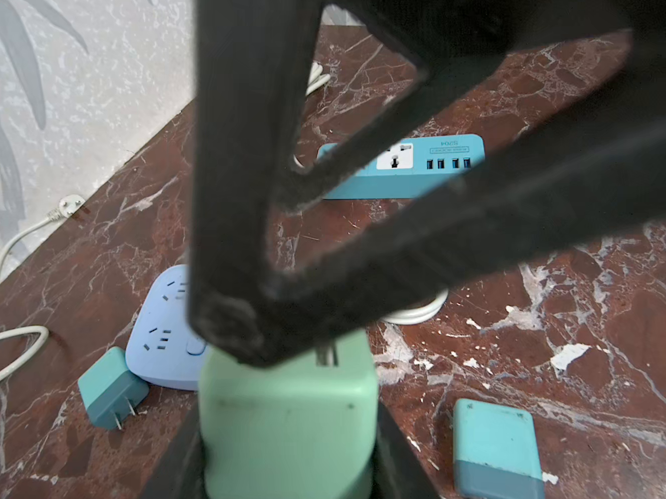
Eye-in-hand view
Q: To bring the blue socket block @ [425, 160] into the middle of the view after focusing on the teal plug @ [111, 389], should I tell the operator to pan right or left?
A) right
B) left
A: A
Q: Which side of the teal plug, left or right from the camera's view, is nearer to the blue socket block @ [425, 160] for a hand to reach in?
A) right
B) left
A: A
